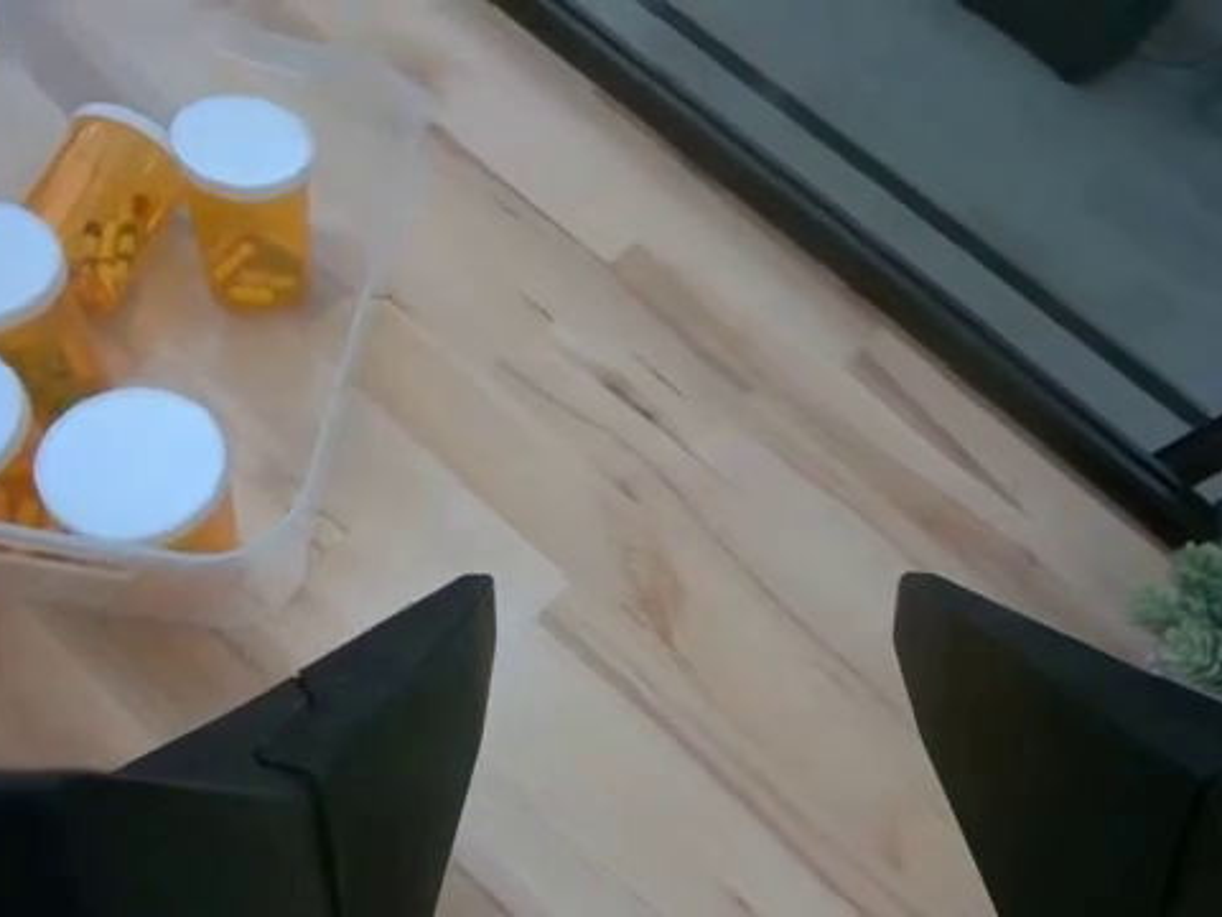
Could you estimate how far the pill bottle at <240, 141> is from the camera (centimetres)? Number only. 28
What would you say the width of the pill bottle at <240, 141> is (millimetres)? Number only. 43
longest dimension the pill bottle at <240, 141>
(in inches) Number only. 3
